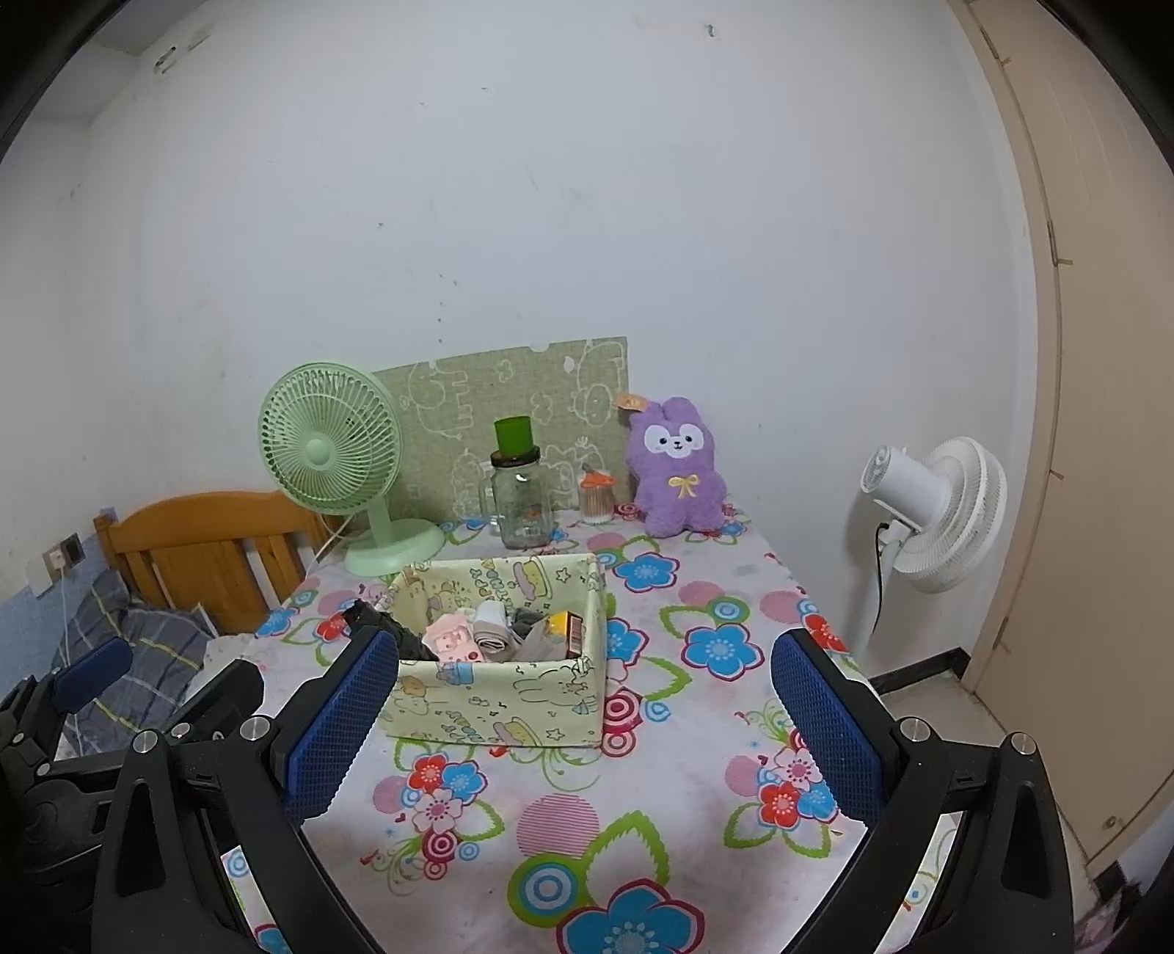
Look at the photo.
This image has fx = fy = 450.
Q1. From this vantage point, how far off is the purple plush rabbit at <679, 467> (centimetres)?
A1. 64.4

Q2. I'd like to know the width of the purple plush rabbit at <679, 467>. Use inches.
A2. 5.2

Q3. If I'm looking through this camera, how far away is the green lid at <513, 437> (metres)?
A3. 0.615

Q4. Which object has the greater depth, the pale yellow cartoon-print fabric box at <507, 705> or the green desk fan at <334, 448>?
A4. green desk fan

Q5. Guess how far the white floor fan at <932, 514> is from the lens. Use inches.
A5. 23.6

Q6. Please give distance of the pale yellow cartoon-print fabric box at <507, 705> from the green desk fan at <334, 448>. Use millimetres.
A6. 395

